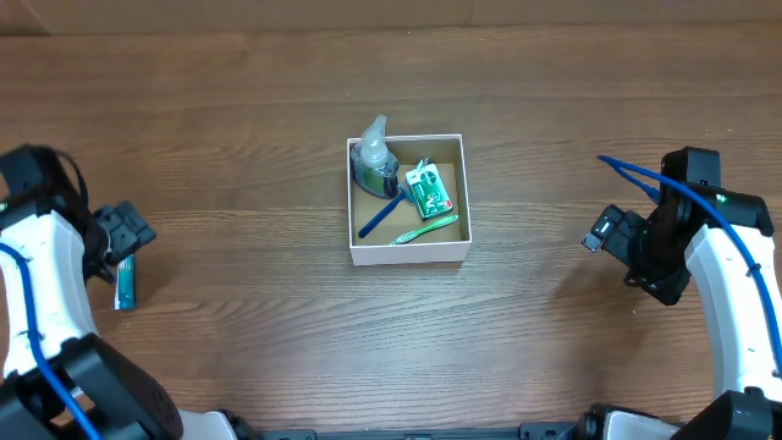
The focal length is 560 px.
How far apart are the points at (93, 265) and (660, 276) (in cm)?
71.6
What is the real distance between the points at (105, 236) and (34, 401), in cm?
29.1
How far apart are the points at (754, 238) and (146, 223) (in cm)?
70.6
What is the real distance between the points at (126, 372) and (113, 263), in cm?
32.5
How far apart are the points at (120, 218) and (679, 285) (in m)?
0.736
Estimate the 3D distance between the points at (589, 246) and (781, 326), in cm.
30.0
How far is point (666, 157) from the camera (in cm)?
66.3
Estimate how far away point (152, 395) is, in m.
0.459
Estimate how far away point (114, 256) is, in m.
0.713
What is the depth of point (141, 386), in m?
0.447
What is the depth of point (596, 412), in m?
0.716
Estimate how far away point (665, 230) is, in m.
0.586
